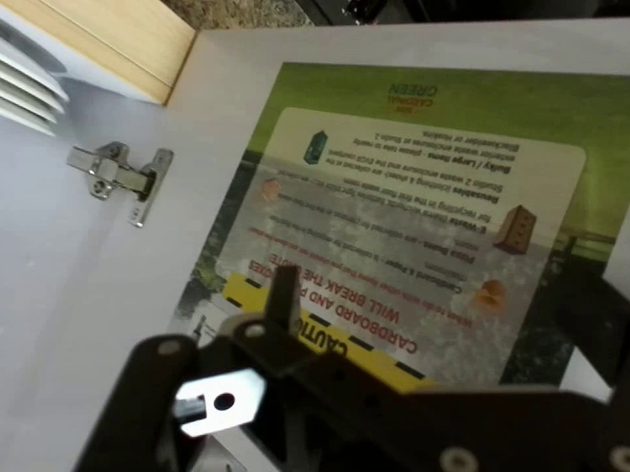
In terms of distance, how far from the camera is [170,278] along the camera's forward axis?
334 mm

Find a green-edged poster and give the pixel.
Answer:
[418,223]

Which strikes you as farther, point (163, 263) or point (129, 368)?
point (163, 263)

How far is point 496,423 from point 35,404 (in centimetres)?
37.6

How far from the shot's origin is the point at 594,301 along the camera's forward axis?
5.31 inches

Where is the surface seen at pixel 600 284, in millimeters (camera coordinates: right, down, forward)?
(83, 14, 136)

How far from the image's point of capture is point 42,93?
349mm

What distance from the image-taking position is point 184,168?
35.5cm

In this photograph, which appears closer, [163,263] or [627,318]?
[627,318]

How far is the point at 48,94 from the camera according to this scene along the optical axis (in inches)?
13.98

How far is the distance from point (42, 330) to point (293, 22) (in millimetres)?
640

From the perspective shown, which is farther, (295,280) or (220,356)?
(295,280)

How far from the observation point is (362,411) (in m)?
0.082

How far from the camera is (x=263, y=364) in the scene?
10.3 cm

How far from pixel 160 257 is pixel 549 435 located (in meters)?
0.302

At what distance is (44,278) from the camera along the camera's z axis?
404 mm

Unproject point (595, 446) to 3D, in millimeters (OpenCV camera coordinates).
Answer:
(43, 32, 71)

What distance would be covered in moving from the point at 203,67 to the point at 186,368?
317mm
